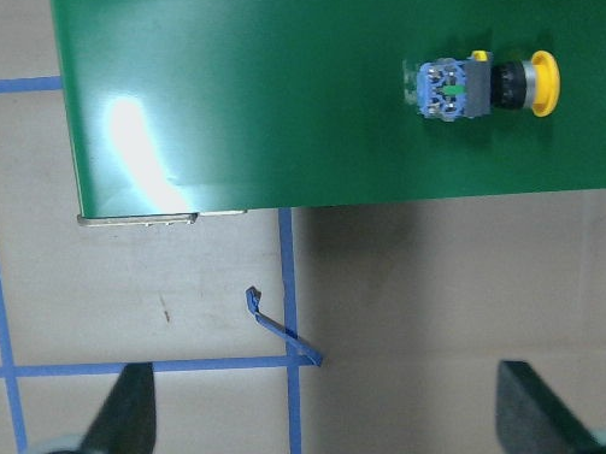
Query: Quick one: gripper-relative move to the yellow cap near 548,75, all three components? Answer in a sentence.
Result: The yellow cap near 548,75 is 13.8 cm right, 9.3 cm up and 16.8 cm forward.
